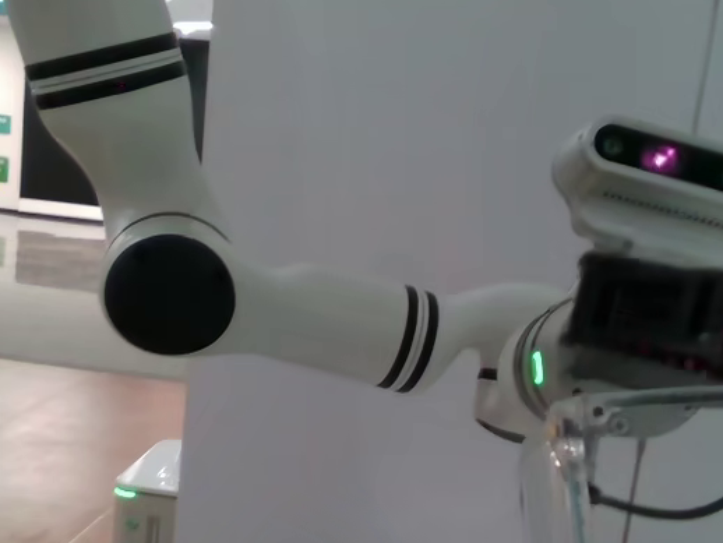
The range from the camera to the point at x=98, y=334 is 4079 mm.
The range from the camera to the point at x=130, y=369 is 3751 mm.
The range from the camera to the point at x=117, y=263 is 397 mm.
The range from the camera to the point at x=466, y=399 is 714 mm.
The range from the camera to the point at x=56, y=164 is 4833 mm.
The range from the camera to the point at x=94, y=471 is 2658 mm.
